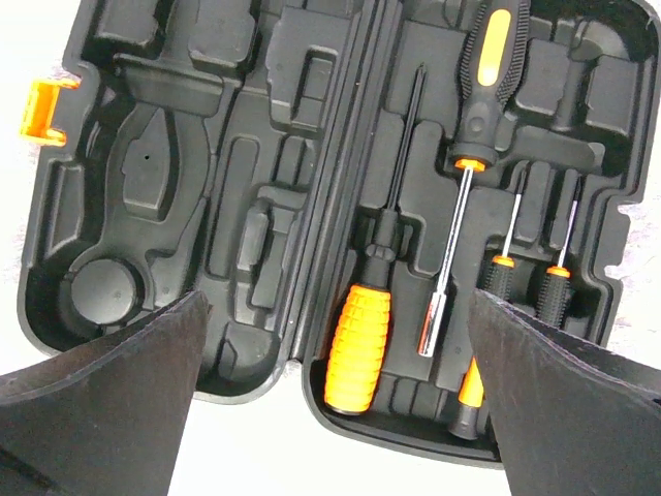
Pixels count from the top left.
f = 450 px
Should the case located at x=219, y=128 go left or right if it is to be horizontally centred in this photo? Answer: right
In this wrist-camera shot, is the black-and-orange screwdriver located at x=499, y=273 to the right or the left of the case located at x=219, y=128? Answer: right
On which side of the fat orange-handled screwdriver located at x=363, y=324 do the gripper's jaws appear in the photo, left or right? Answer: left
